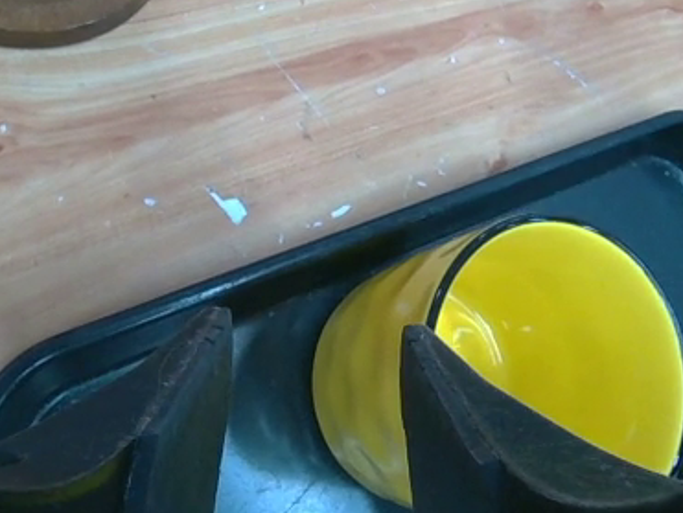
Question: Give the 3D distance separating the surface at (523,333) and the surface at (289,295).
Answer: 3.3 inches

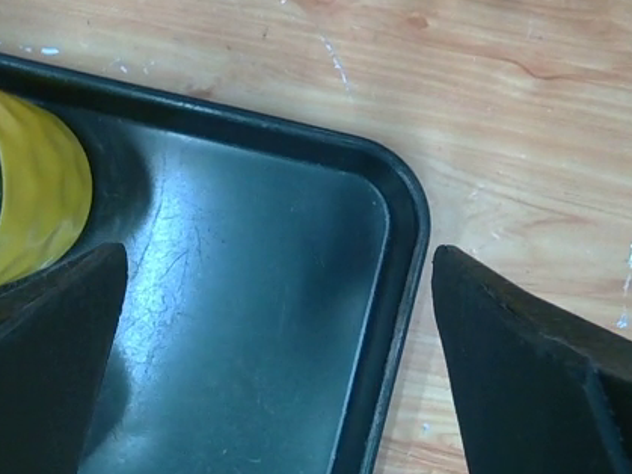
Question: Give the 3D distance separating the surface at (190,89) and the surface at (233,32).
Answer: 1.3 inches

